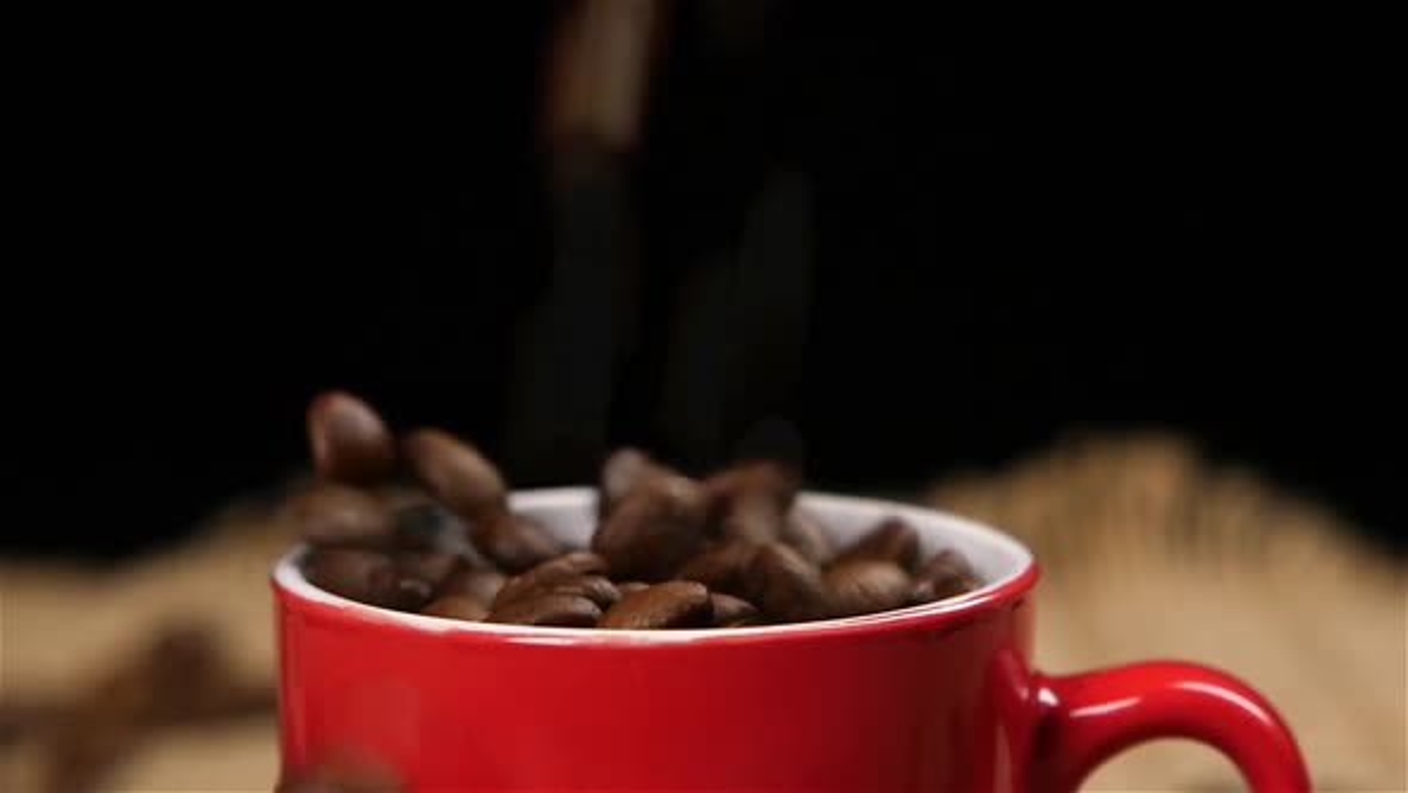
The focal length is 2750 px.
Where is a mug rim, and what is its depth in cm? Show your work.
Location: (671, 638)
Opposite edges: (285, 595), (1036, 574)
Apparent span = √((1036 - 285)² + (595 - 574)²) = 751 px
Actual span ≈ 6.8 cm
Depth = focal length · actual span / apparent span = 2750 · 6.8 / 751 = 24.9 cm
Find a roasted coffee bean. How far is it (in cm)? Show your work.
Location: (366, 579)
Opposite edges: (309, 560), (428, 598)
Apparent span = √((428 - 309)² + (598 - 560)²) = 125 px
Actual span ≈ 1.2 cm
Depth = focal length · actual span / apparent span = 2750 · 1.2 / 125 = 26.4 cm
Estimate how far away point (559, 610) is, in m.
0.242
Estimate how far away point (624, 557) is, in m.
0.262
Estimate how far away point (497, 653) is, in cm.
23.5
